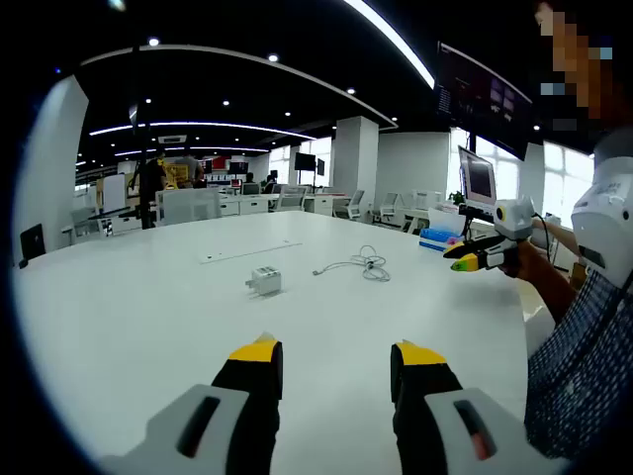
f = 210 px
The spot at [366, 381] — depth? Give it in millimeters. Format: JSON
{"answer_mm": 170}

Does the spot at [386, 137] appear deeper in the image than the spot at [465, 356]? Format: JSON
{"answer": true}

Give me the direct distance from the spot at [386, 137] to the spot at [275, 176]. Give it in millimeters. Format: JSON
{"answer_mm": 3355}

